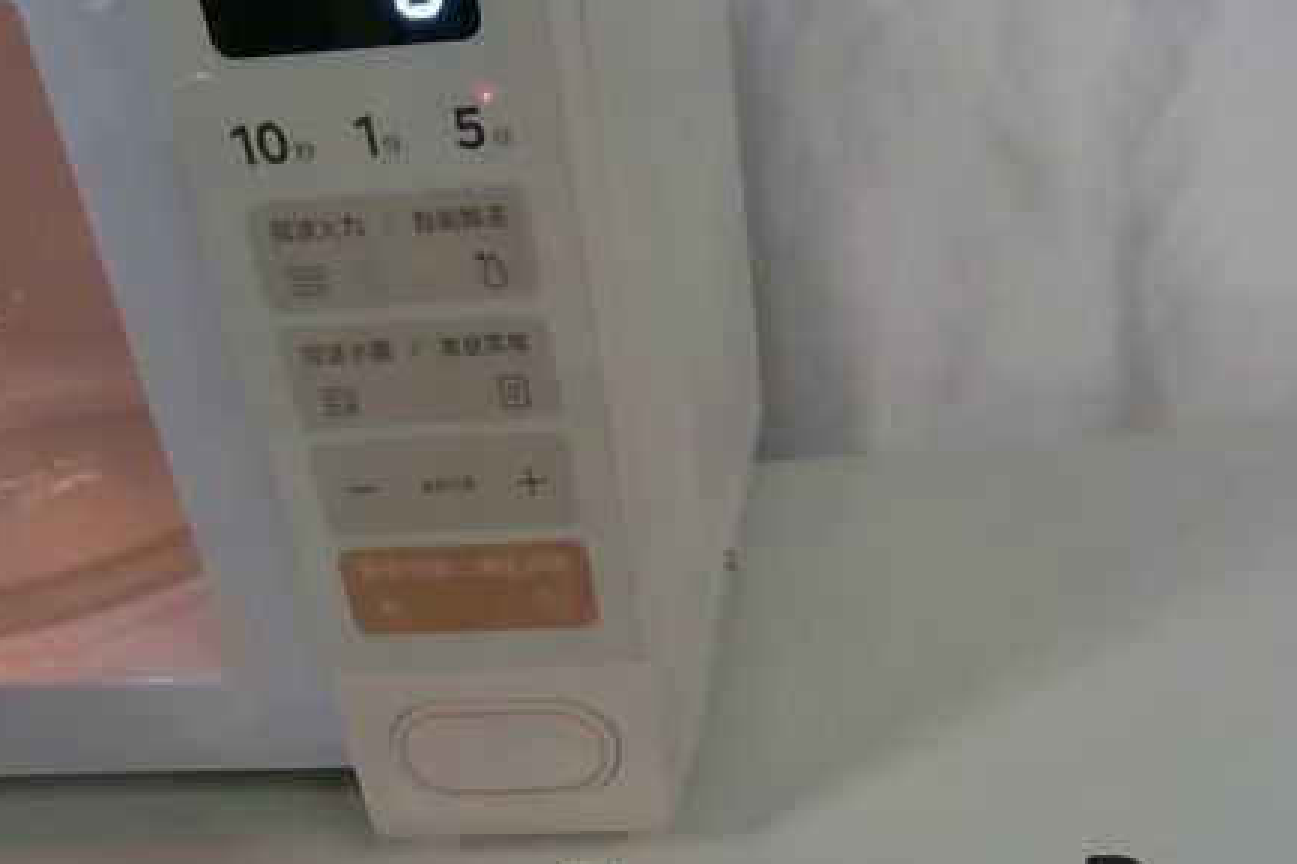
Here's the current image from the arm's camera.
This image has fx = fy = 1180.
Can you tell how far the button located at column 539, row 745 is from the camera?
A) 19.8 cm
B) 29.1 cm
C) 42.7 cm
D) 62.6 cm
B) 29.1 cm
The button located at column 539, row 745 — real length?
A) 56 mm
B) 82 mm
A) 56 mm
